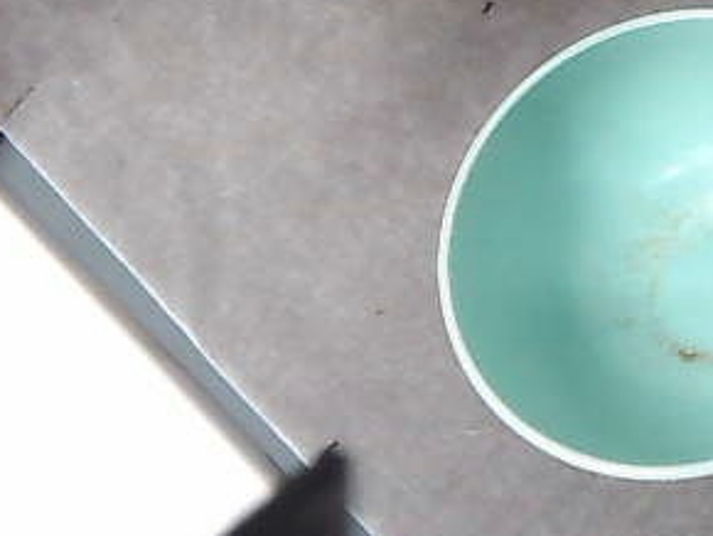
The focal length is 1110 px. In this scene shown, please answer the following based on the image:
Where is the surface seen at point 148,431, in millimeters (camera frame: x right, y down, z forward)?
(-67, 54, 387)

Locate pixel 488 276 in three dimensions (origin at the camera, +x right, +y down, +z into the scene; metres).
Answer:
(0.035, 0.002, 0.293)

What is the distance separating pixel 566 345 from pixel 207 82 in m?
0.196

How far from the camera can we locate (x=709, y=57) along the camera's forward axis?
28.2 centimetres

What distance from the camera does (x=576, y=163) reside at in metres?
0.308

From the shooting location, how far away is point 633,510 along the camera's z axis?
296 millimetres

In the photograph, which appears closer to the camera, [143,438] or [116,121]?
[143,438]

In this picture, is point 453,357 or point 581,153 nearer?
point 581,153

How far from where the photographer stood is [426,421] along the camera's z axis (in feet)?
1.105

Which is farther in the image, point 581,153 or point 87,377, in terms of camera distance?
point 87,377

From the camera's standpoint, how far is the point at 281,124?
0.406 meters

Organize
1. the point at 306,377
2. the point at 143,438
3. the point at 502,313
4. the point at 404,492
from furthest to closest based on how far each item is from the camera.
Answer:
the point at 143,438 → the point at 306,377 → the point at 404,492 → the point at 502,313

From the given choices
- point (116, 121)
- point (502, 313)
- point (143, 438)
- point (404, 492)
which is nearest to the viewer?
point (502, 313)

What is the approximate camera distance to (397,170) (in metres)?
0.373

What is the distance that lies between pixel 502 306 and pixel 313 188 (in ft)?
0.378

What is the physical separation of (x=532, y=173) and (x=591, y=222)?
0.087 ft

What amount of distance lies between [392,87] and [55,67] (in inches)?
6.43

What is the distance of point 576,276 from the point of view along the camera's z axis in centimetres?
31.2

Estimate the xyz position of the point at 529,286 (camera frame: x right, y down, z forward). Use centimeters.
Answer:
(4.7, 0.5, 30.3)

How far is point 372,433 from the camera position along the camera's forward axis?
0.344 metres

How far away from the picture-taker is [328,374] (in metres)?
0.360

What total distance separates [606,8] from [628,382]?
0.130 m
